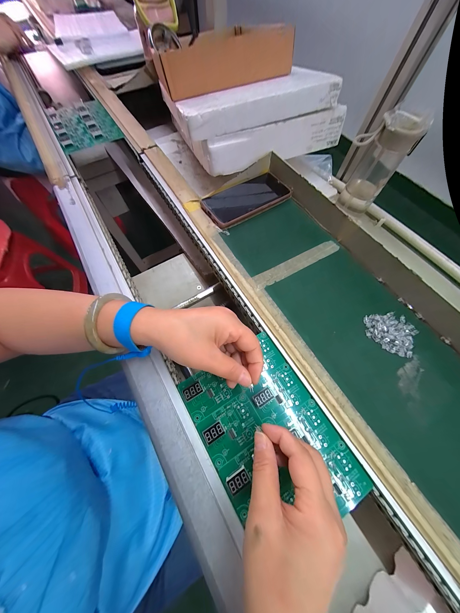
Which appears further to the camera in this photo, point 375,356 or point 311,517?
point 375,356

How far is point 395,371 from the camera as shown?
25.2 centimetres

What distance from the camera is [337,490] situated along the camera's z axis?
0.212 m

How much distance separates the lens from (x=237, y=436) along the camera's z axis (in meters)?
0.230

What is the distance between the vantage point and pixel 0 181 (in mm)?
980

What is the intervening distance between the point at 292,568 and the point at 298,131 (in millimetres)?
560

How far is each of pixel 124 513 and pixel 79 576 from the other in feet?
0.404

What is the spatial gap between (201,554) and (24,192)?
1.600 m

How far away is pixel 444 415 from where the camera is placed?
23.0cm

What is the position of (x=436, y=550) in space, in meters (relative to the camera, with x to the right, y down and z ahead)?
(0.201, 0.238, 0.190)

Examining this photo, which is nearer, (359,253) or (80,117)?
(359,253)

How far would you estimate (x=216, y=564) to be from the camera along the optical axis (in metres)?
0.182

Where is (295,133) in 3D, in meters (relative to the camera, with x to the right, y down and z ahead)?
(0.123, -0.327, 0.369)

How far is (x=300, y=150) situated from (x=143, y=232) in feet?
2.738

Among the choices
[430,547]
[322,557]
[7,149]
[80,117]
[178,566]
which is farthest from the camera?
[7,149]

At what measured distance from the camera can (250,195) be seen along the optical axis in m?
0.472

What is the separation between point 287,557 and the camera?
0.413 feet

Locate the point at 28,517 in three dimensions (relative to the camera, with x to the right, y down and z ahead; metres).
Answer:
(-0.139, 0.145, 0.134)

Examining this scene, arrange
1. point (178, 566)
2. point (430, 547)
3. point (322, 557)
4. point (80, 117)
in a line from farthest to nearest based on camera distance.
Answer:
1. point (80, 117)
2. point (178, 566)
3. point (430, 547)
4. point (322, 557)

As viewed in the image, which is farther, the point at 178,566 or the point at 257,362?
the point at 178,566

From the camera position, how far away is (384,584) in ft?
0.813

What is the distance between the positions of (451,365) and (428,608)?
26.6 centimetres

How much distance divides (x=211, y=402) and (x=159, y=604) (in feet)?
1.137
